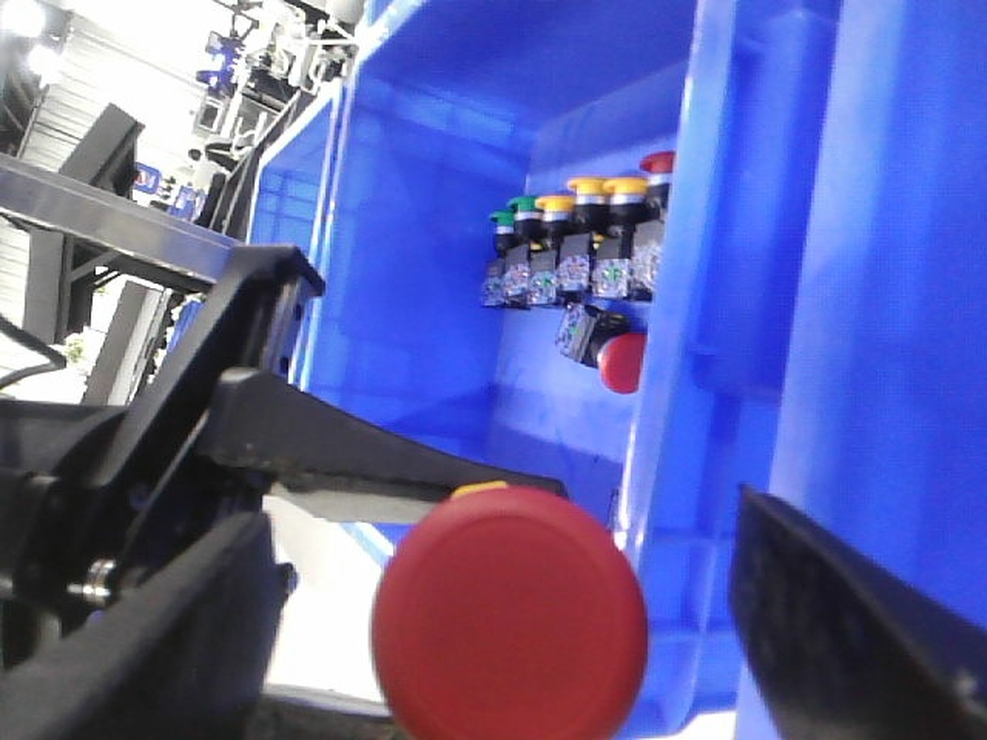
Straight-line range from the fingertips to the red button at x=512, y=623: 0.6 inches.
